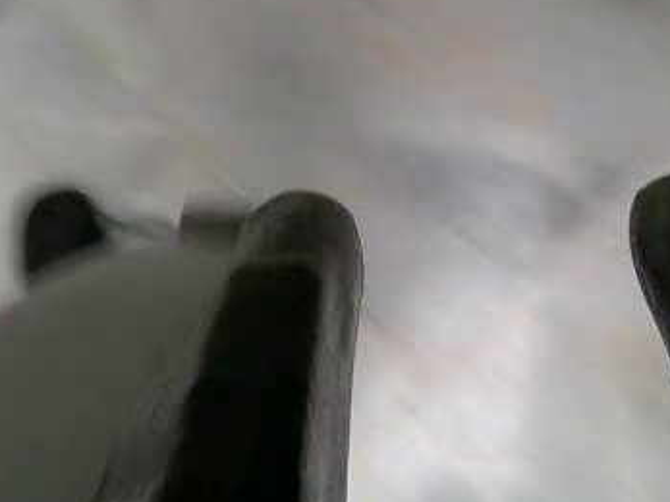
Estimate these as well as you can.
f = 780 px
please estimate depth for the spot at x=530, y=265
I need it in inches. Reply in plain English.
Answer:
The z-distance from the camera to the spot at x=530, y=265 is 24.6 in.
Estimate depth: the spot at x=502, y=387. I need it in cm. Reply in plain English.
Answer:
In camera coordinates, the spot at x=502, y=387 has a depth of 63.6 cm.
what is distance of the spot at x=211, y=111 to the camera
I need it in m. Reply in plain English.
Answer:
The range from the camera to the spot at x=211, y=111 is 0.632 m.
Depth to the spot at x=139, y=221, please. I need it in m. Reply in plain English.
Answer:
The spot at x=139, y=221 sits 0.649 m from the camera.
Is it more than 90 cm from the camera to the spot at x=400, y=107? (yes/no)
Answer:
No.
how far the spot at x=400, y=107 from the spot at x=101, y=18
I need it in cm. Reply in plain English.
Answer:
The distance from the spot at x=400, y=107 to the spot at x=101, y=18 is 25.1 cm.
